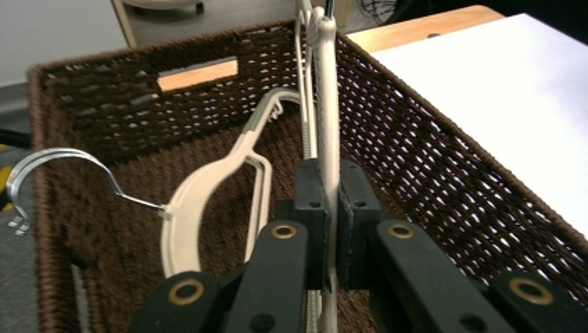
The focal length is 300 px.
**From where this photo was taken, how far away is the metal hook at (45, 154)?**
6.9 in from the camera.

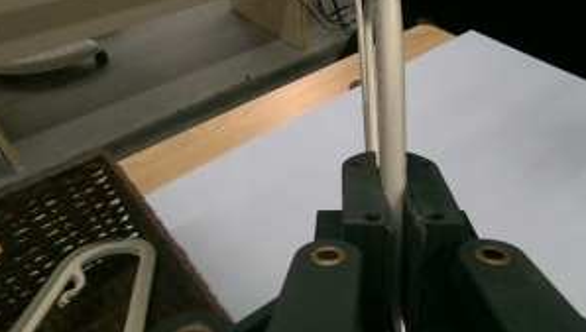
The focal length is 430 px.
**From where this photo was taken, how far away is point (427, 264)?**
3.0 in from the camera.

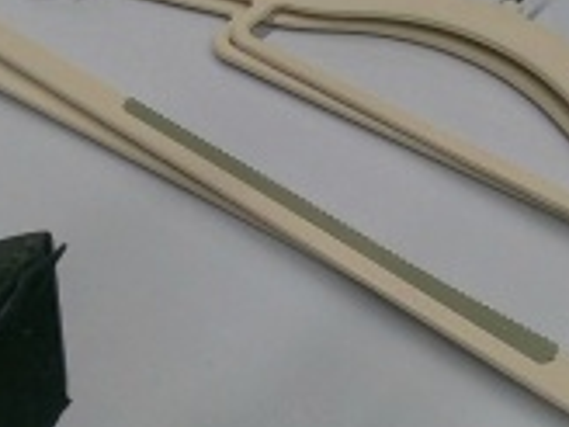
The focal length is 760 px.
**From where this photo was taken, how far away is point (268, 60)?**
10.6 in from the camera.

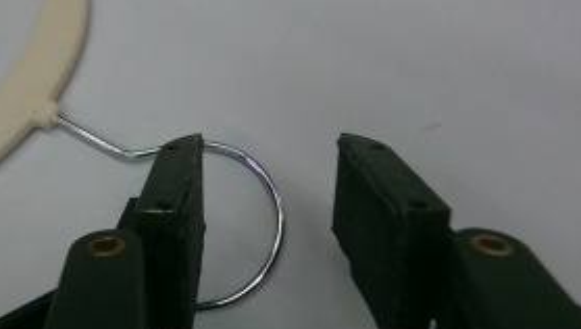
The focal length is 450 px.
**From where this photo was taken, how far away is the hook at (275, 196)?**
4.9 in from the camera.

